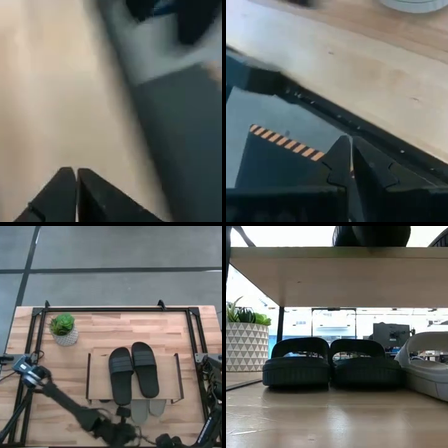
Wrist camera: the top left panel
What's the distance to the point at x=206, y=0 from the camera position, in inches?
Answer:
5.4 inches.
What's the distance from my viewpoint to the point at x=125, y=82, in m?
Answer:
0.235 metres.
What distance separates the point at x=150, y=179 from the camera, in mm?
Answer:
199 millimetres.
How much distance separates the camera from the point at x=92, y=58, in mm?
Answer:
243 millimetres.
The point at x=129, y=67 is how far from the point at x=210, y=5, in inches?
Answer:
4.3 inches.
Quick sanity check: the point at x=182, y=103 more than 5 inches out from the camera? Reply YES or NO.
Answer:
YES.
